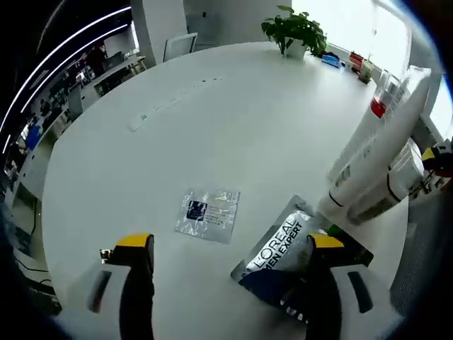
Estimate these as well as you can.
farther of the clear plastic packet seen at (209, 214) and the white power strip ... The white power strip.
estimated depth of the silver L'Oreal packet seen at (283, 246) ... 5.4 inches.
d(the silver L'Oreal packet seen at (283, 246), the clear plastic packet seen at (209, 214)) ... 3.5 inches.
